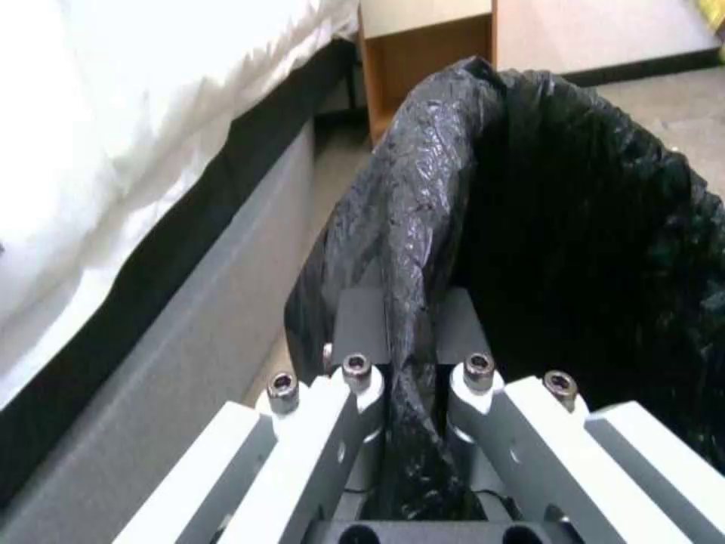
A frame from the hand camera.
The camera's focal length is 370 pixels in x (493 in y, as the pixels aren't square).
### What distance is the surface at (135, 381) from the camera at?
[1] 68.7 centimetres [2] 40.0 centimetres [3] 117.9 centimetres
2

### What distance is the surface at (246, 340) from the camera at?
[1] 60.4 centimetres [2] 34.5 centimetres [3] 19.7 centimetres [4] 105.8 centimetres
1

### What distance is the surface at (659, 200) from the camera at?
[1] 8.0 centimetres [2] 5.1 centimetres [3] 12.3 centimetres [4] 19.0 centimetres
4

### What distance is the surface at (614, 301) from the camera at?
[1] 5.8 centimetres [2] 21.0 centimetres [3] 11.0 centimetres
2

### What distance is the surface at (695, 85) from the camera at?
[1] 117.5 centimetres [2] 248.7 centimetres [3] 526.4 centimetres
1

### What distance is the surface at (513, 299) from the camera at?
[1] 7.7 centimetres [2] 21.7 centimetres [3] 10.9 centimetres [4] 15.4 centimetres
2

